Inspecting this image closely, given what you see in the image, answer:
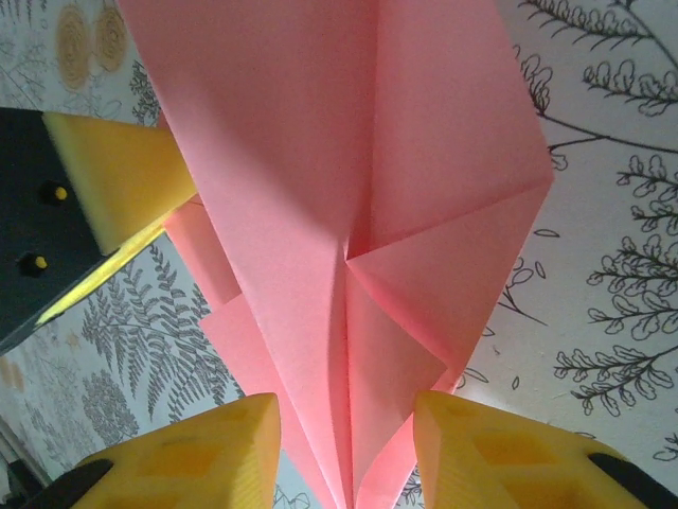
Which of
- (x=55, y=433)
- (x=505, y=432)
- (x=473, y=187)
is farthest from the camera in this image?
(x=55, y=433)

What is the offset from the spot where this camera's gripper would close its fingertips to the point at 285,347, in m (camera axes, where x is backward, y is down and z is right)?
(-0.012, -0.012, -0.016)

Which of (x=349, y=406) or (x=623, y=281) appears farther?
(x=349, y=406)

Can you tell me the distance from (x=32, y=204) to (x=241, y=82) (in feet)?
0.18

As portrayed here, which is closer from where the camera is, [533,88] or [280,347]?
[533,88]

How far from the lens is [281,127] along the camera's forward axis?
0.09 metres

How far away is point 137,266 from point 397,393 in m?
0.15

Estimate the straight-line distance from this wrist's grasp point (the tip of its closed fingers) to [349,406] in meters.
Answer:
0.02

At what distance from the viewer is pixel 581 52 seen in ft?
0.26

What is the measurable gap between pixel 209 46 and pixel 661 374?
0.11 meters

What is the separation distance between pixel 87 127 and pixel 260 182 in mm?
44

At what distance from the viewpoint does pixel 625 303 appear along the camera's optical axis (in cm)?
8.1

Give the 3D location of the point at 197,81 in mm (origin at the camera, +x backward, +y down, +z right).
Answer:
(-87, -36, -30)

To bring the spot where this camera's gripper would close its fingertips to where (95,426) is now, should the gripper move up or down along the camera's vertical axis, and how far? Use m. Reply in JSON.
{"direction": "down", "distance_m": 0.076}

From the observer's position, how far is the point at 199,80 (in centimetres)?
8.7

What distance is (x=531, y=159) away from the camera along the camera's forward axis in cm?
8.6

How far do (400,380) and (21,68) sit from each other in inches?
11.79

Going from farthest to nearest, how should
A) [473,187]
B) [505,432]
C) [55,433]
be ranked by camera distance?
[55,433] → [473,187] → [505,432]

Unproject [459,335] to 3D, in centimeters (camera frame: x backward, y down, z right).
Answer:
(-9.9, 1.9, 2.8)

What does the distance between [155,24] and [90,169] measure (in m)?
0.04

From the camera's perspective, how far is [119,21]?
0.18 meters

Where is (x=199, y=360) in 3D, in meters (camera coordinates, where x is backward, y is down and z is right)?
(-0.177, 0.046, -0.061)

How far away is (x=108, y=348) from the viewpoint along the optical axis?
0.23 m

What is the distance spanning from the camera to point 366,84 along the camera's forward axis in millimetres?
95

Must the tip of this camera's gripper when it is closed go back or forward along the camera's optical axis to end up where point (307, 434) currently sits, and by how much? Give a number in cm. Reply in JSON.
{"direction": "forward", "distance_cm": 1.8}

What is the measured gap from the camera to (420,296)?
9.8 cm
